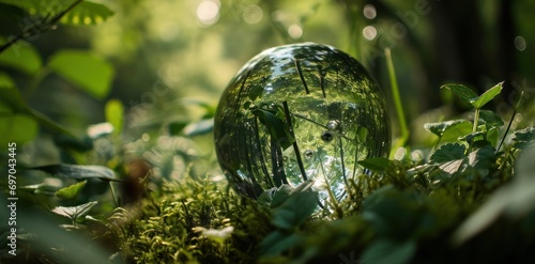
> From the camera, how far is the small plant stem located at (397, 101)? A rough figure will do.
Somewhere near 44 cm.
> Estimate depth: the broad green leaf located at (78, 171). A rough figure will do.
Depth: 37 cm.
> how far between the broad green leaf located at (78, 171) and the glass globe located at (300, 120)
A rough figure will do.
Straight line: 11 cm.
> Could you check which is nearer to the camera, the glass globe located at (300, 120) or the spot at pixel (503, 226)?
Looks like the spot at pixel (503, 226).
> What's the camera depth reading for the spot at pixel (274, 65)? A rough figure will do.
Around 35 cm.
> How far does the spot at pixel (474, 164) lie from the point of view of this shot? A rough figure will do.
The spot at pixel (474, 164) sits about 31 cm away.
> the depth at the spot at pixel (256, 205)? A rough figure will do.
32 cm or so.
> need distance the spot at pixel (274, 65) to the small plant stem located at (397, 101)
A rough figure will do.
It comes to 11 cm.
